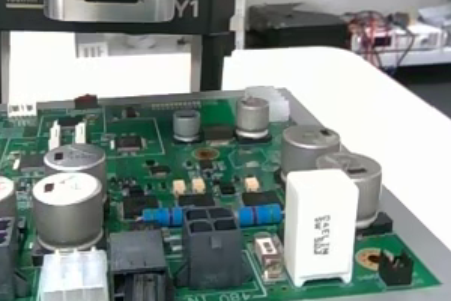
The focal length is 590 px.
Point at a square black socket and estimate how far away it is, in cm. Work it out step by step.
Position in the image: (211, 244)
Edges: (214, 206), (214, 289)
Size in pixels = 289 - 206 = 83 px
Actual size ≈ 2.0 cm
Distance = focal length · actual size / size in pixels = 590 · 2.0 / 83 = 14.2 cm
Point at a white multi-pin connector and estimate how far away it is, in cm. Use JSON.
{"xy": [75, 286], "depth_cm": 13.4}
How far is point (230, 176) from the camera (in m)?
0.196
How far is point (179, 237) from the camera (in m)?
0.166
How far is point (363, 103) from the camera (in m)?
0.642
